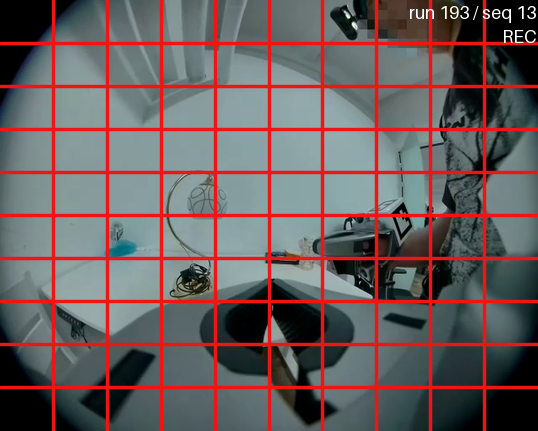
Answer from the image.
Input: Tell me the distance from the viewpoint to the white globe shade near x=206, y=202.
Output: About 0.350 m.
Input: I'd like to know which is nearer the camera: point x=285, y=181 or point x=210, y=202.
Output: Point x=210, y=202.
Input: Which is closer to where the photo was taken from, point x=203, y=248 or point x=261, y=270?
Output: Point x=261, y=270.
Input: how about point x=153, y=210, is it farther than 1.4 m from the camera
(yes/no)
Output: No.
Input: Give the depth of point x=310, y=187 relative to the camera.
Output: About 0.935 m.
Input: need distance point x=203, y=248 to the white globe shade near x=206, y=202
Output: About 0.500 m.
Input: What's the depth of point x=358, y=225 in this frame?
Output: About 0.236 m.
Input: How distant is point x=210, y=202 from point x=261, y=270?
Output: About 0.427 m.
